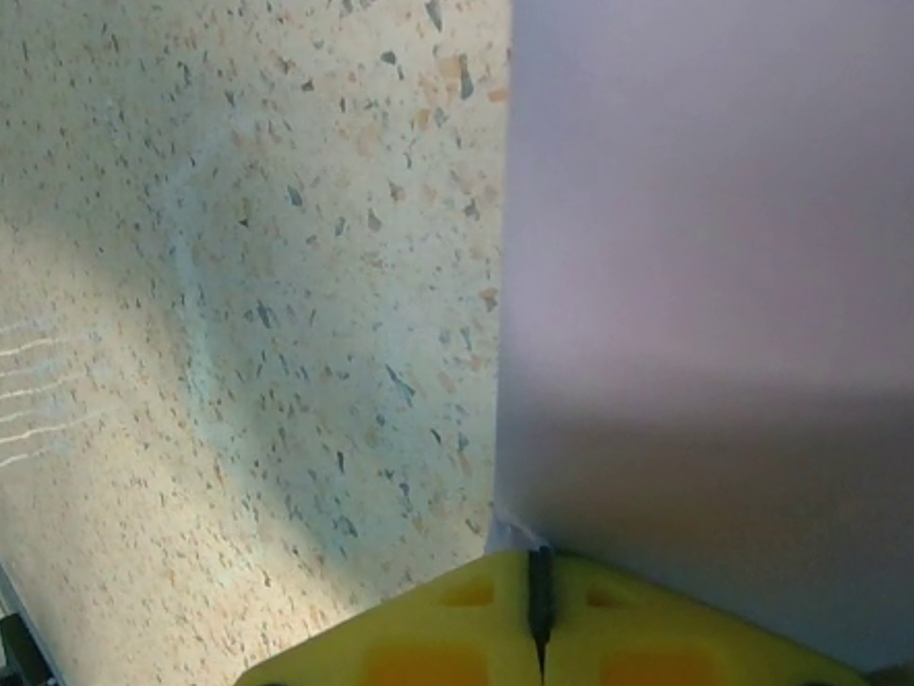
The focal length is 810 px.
Say whether I should move up or down, in my camera's view, to point at the paper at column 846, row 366.
Answer:
up
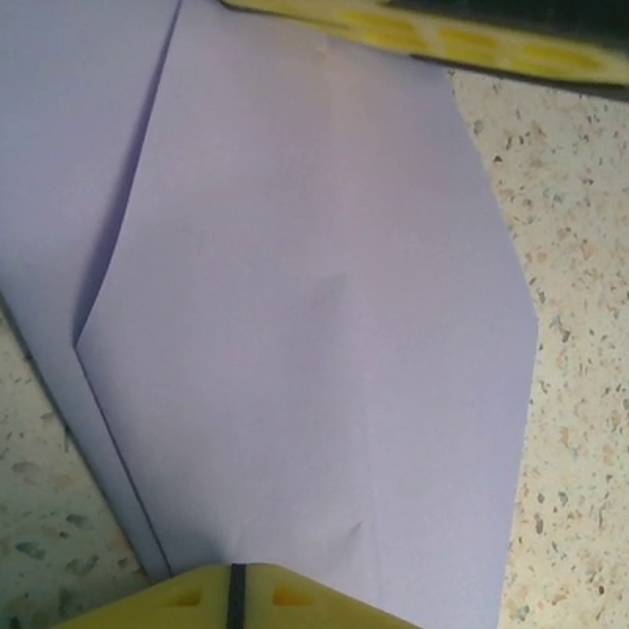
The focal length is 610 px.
Say whether I should move up or down, in my camera's view, to point at the paper at column 297, row 394.
Answer:
up
